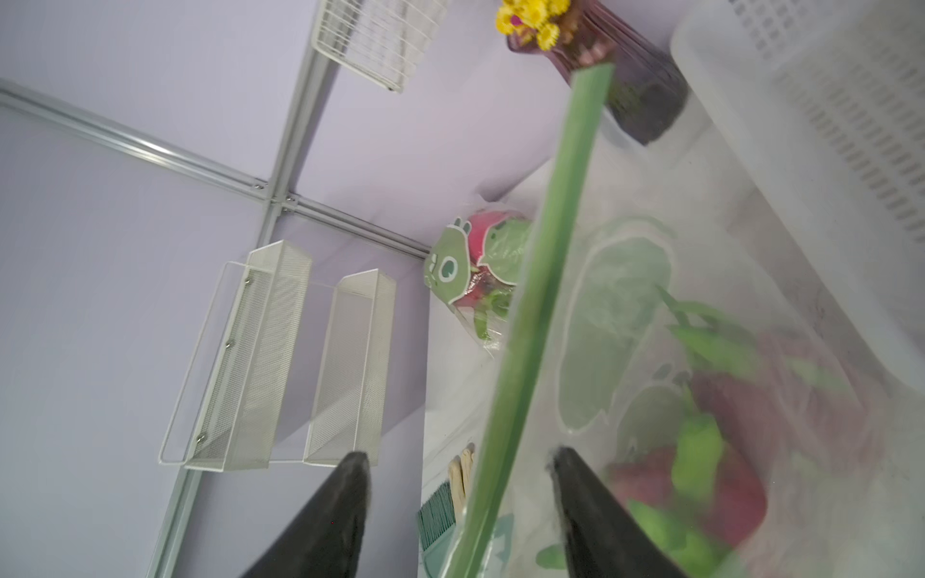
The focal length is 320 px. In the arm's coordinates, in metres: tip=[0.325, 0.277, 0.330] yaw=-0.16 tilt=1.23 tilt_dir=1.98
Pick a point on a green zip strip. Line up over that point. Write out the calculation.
Green zip strip: at (540, 300)
Where the gripper would land: (478, 466)
Error right in the picture ≈ 0.028 m
Error up in the picture ≈ 0.043 m
Picture right, in the arm's axes = (cos(yaw), sin(yaw)) = (cos(-0.16), sin(-0.16)) = (0.987, -0.159)
Picture up, in the arm's axes = (-sin(yaw), cos(yaw)) = (0.159, 0.987)
Move = error right × picture right + error up × picture up = 0.028 × (0.987, -0.159) + 0.043 × (0.159, 0.987) = (0.034, 0.038) m
Goal = tip + move = (0.325, 0.277) + (0.034, 0.038) = (0.359, 0.315) m
Distance to move = √(0.034² + 0.038²) = 0.051 m
Lined up already (within 0.02 m)? 0.051 ≥ 0.02, so no
